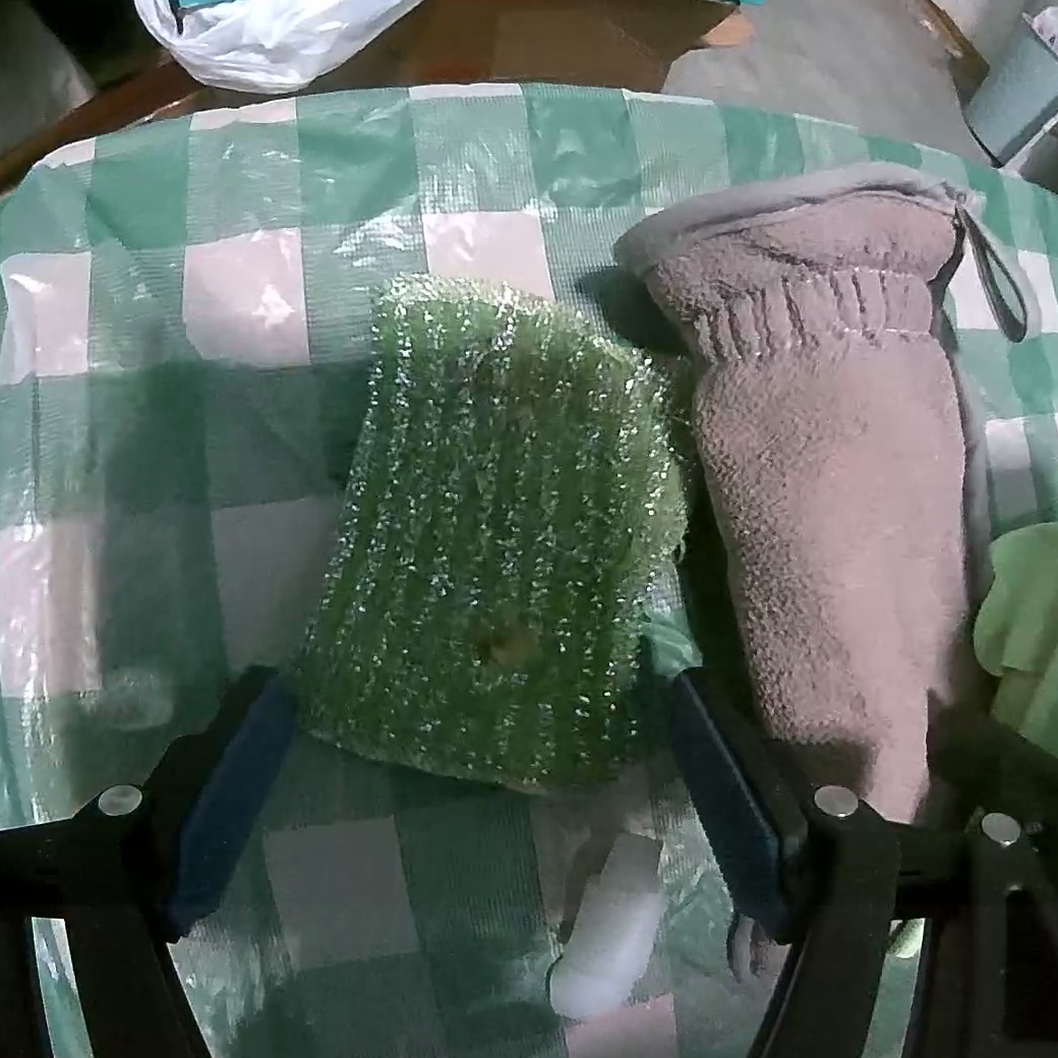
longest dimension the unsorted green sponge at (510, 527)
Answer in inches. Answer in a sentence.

End to end, the unsorted green sponge at (510, 527) spans about 4 inches.

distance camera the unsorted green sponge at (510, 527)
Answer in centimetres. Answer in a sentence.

The unsorted green sponge at (510, 527) is at a depth of 12 centimetres.

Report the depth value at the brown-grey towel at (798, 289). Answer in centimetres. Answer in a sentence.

From the viewpoint of this photo, the brown-grey towel at (798, 289) is 10 centimetres away.

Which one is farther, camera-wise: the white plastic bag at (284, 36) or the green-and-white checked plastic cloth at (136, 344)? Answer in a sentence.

Comparing how far the white plastic bag at (284, 36) and the green-and-white checked plastic cloth at (136, 344) are from the camera, the farther is the white plastic bag.

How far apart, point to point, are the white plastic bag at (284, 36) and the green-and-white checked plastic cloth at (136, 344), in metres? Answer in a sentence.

A string stretched from the white plastic bag at (284, 36) to the green-and-white checked plastic cloth at (136, 344) would measure 0.23 metres.

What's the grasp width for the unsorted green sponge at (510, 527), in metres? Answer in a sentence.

From the image, the width of the unsorted green sponge at (510, 527) is estimated at 0.06 metres.

